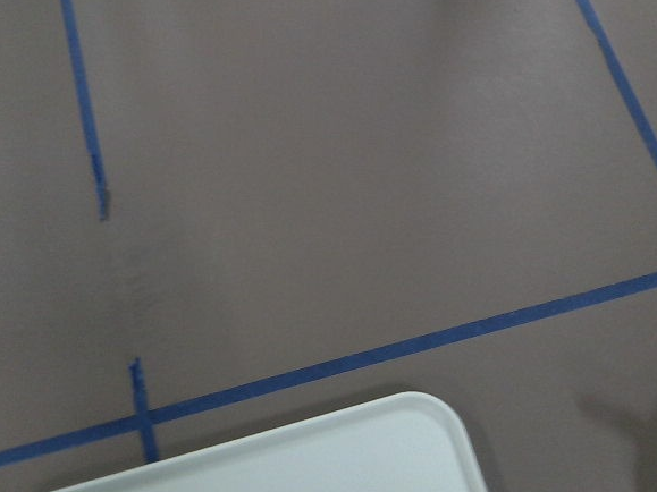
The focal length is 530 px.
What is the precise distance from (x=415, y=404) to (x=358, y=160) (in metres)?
0.175

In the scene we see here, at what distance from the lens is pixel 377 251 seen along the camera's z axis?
36.9 centimetres

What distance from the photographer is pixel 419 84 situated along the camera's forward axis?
39.7 cm

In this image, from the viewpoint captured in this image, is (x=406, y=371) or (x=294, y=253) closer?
(x=406, y=371)

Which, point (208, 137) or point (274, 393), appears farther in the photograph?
point (208, 137)

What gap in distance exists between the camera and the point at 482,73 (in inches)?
15.59

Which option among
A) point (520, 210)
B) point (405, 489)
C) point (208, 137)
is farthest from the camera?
point (208, 137)

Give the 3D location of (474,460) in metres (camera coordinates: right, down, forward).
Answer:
(0.090, 0.133, 0.322)

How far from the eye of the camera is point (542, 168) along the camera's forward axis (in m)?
0.375

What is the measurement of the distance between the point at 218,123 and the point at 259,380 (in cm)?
19.2

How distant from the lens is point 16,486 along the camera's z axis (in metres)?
0.348

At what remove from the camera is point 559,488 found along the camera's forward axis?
325 mm

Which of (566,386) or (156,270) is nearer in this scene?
(566,386)

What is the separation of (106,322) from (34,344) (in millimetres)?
52

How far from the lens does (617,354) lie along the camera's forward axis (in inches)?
13.42

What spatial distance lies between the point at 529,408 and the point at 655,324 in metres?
0.102

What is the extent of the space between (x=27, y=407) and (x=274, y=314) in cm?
17.8

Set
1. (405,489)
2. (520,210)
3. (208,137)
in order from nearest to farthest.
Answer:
(405,489), (520,210), (208,137)

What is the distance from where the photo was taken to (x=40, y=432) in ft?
1.168

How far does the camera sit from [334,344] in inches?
13.98

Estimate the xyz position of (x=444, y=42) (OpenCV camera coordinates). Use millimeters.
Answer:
(89, -156, 404)

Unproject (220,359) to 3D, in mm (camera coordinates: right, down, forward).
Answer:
(-73, 77, 358)

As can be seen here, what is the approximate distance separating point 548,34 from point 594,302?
20.6 cm
